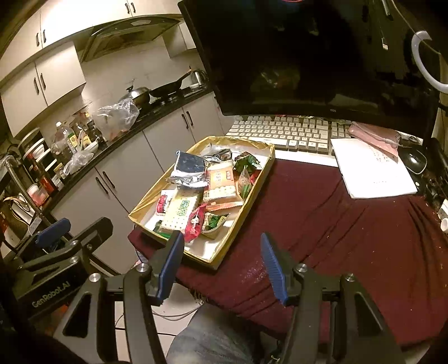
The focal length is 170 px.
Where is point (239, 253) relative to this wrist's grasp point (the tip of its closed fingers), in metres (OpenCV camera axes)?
(0.022, 0.055, 0.107)

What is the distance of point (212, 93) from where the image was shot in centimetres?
137.7

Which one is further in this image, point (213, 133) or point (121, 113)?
point (213, 133)

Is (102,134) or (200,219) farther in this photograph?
(102,134)

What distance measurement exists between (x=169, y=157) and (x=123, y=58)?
3.524ft

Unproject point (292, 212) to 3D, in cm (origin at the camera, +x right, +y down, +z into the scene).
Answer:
(11.2, 3.7, 26.6)

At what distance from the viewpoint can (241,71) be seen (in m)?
0.404

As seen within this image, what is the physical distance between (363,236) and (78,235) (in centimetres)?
33.4

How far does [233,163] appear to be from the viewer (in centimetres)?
34.6

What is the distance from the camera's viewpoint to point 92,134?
0.927 meters

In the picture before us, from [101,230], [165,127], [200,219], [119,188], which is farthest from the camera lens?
[165,127]

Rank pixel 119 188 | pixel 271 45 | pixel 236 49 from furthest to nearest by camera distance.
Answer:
pixel 119 188 > pixel 236 49 > pixel 271 45

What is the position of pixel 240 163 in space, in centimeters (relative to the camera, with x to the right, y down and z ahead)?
(3.2, -5.0, 31.9)

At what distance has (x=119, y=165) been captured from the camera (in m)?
0.885

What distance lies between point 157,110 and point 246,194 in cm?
111.6

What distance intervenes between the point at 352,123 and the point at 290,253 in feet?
1.197

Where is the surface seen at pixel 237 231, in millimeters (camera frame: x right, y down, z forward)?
(22, 62, 255)

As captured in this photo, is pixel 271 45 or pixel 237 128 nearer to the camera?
pixel 271 45

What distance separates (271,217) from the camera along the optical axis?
0.272 m

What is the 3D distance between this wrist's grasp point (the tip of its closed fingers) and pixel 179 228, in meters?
0.151

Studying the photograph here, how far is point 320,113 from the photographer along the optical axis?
0.389 m

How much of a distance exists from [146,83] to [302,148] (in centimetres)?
159.2

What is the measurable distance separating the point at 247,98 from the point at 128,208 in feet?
3.116

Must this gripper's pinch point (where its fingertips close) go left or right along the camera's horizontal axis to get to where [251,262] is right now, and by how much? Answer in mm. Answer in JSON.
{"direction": "right", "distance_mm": 38}

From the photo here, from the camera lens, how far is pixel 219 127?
154.1 centimetres

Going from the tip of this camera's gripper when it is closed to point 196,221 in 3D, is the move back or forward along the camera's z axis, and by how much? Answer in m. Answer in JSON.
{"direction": "forward", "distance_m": 0.121}

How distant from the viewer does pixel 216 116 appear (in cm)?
147.7
